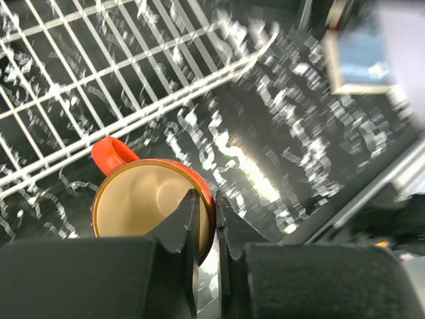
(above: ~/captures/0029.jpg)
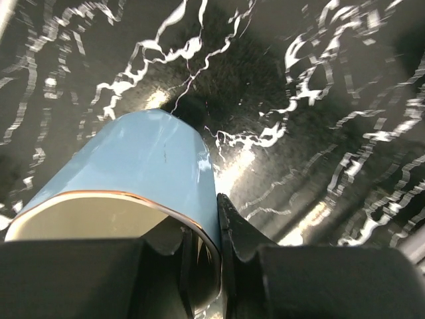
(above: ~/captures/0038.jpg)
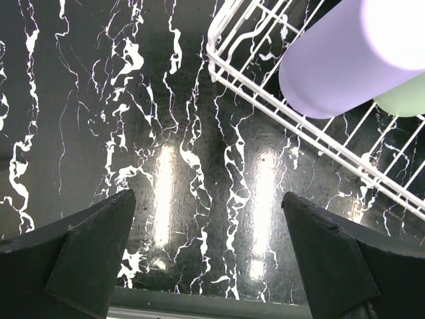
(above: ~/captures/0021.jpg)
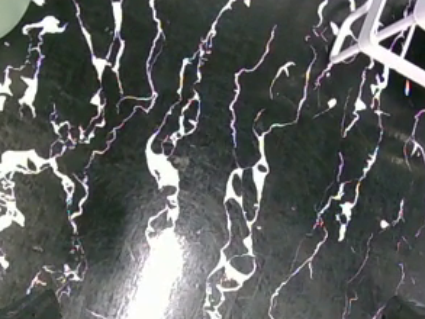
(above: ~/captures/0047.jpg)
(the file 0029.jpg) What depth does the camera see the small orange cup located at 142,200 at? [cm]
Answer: 14.3
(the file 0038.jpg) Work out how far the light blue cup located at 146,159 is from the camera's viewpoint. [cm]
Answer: 12.2
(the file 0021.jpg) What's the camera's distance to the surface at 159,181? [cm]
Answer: 32.1
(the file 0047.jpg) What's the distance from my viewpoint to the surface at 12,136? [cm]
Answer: 32.3
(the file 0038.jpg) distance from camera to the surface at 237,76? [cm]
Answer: 23.0
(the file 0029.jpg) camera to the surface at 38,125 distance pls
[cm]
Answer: 35.1
